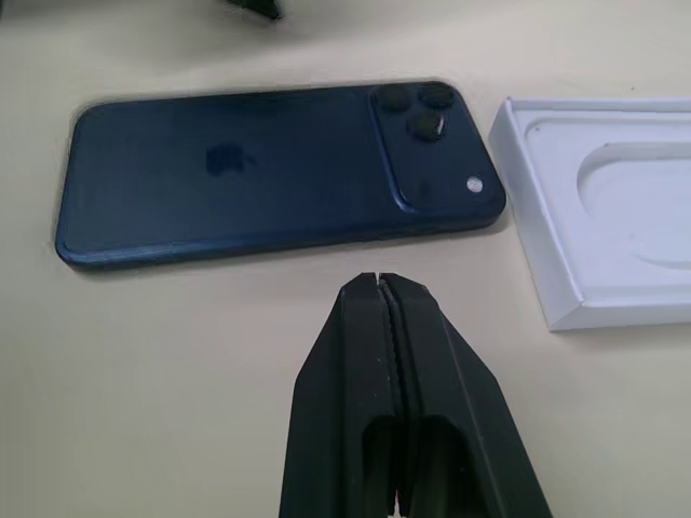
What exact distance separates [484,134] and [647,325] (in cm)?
9.4

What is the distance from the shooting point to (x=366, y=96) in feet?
0.58

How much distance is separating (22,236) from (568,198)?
189 mm

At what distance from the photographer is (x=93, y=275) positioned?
0.14 m

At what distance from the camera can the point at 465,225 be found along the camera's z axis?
0.15m

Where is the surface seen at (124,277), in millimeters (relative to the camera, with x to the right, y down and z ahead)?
(-70, 6, 138)

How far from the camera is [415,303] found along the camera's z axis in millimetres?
75

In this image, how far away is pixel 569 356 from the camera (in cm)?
13.4

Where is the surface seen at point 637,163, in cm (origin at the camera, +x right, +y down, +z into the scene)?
(11.8, -3.8, 16.7)

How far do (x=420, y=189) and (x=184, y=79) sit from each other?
0.368ft

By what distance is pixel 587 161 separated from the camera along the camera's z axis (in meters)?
0.16

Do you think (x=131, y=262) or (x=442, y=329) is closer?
(x=442, y=329)

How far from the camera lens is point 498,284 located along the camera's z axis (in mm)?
146

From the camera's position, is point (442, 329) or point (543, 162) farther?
point (543, 162)

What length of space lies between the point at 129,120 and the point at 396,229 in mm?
112

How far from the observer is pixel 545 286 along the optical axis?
14.1 centimetres

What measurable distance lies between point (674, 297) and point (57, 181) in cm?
21.1

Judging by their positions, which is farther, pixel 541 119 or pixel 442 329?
pixel 541 119

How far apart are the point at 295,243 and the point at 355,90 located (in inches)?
3.04

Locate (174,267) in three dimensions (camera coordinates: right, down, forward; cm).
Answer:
(-5.5, 0.3, 14.1)

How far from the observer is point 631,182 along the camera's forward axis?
0.529 ft
